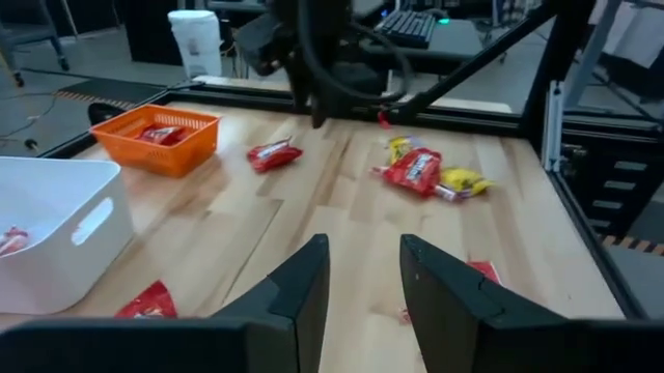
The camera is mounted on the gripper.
Is the list [the red candy packet at (271, 155), the yellow packet at (460, 179)] already sorted by image x from smallest to largest, with x growing rightward?
A) yes
B) no
A) yes
Is it accurate to tell a viewer of this photo that the red candy packet at (271, 155) sits on the left side of the yellow packet at (460, 179)?
A) yes
B) no
A) yes
